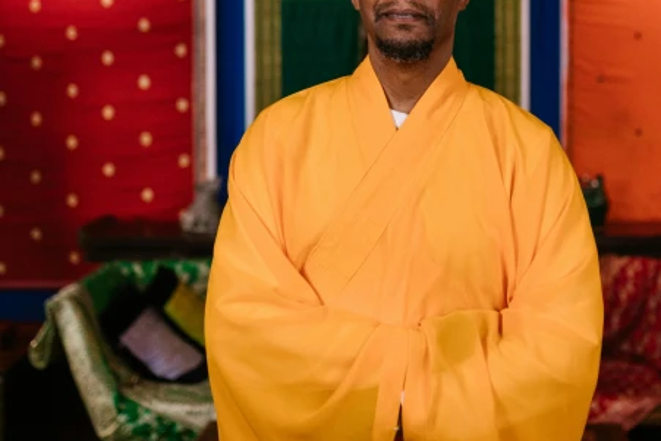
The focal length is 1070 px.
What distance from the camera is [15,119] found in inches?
208

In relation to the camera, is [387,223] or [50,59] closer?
[387,223]

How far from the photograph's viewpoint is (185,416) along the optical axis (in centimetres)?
396

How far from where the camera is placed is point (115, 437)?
3.97 metres

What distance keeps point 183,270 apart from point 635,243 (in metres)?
2.00

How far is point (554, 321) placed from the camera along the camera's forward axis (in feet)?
6.19

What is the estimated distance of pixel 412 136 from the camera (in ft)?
6.35

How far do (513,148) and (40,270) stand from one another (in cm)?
385

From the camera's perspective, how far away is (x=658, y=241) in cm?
469

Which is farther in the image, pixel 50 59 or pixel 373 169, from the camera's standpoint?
pixel 50 59

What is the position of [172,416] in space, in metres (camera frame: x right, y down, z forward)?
(-0.57, 0.72, 3.97)

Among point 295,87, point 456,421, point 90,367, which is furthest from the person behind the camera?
point 295,87

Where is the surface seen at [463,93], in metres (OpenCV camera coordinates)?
(0.25, -0.24, 2.01)

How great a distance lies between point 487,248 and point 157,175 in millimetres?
3529

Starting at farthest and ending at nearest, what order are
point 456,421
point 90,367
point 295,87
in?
1. point 295,87
2. point 90,367
3. point 456,421

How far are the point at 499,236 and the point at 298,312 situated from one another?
0.39 m

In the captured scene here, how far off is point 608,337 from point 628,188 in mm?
867

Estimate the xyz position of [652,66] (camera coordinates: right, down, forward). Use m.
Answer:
(1.54, -0.74, 5.02)

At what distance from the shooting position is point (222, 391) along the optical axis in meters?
1.99

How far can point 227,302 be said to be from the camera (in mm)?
1931

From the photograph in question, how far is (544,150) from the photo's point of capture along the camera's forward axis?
1999 mm

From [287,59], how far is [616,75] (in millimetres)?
1578

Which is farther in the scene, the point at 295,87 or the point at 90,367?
the point at 295,87
